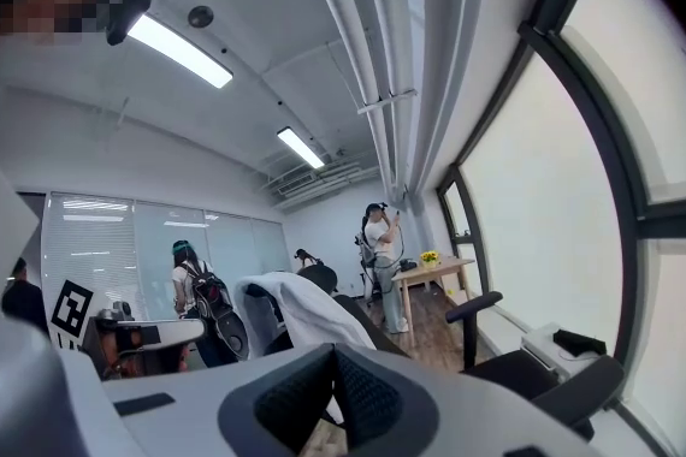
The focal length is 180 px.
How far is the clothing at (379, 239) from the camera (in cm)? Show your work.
Real size ≈ 39.9 cm
Opposite edges: (374, 223), (384, 255)
Size in the image = √((384 − 374)² + (255 − 223)²) = 34 px
Distance = focal length × real size / size in the image = 180 × 39.9 / 34 = 211.2 cm
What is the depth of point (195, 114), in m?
1.752
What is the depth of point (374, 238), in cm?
209.5
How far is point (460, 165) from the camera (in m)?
1.690
